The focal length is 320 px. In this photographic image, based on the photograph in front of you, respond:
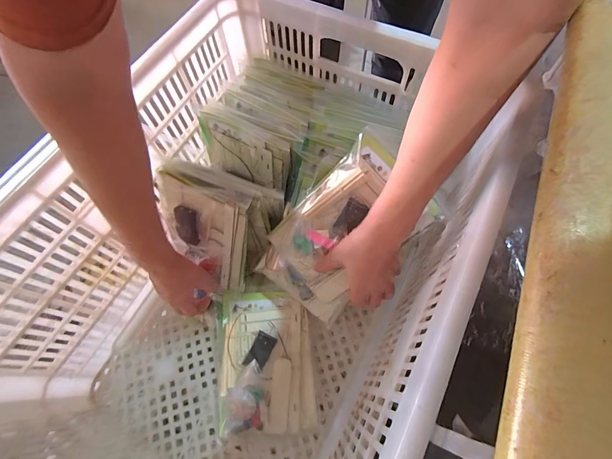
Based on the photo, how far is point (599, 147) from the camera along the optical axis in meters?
0.184

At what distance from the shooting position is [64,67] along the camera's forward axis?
0.801ft

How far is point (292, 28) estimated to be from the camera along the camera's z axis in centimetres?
43.7

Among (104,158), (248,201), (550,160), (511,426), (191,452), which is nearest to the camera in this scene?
(511,426)

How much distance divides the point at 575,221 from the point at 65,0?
313 mm

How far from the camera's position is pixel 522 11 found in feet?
0.775

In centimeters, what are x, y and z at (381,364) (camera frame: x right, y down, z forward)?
(9.2, 16.5, 39.5)

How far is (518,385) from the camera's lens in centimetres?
14.1

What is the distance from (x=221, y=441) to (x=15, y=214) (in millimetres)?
401

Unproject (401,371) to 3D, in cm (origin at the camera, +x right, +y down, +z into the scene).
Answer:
(8.6, 12.7, 29.0)

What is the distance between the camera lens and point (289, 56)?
480 millimetres

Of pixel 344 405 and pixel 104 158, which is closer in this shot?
pixel 104 158

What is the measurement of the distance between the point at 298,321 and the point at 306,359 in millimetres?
60

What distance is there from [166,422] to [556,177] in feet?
1.885

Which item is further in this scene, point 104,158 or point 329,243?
point 329,243

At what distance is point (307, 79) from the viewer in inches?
19.49

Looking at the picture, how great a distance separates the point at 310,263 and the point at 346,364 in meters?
0.187

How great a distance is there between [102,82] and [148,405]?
1.544 ft

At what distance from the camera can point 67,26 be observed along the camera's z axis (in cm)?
20.7

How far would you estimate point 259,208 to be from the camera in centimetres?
44.8

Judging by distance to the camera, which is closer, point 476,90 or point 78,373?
point 476,90

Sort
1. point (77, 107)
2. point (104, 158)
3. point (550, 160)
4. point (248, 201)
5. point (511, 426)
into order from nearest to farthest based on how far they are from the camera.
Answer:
point (511, 426) < point (550, 160) < point (77, 107) < point (104, 158) < point (248, 201)

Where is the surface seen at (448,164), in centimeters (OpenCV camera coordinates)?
(14.2, -6.4, 32.2)
